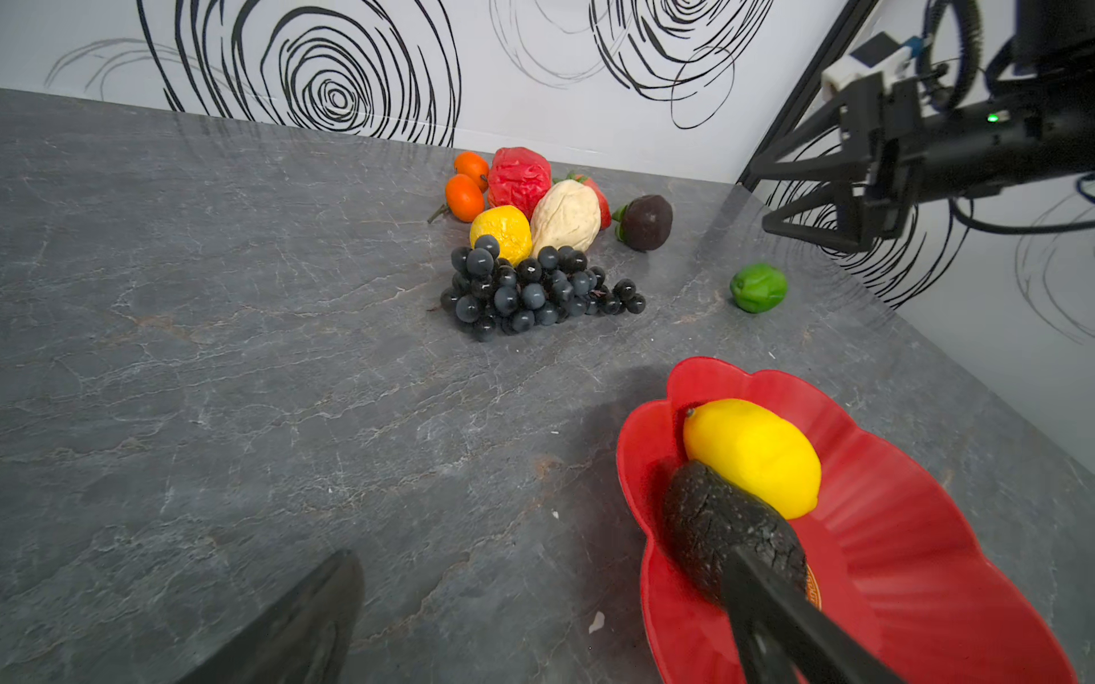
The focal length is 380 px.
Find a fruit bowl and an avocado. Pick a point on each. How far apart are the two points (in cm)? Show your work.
Fruit bowl: at (914, 592), depth: about 24.0 cm
Avocado: at (716, 518), depth: about 19.7 cm
Offset across the image: about 15.7 cm
Depth offset = 24.0 - 19.7 = 4.3 cm
Distance = sqrt(offset across the image^2 + depth offset^2) = sqrt(15.7^2 + 4.3^2) = 16.3 cm
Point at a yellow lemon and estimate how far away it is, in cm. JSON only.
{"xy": [739, 438], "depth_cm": 22.9}
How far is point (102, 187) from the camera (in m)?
0.294
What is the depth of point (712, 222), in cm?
60.0
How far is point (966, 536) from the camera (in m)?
0.241
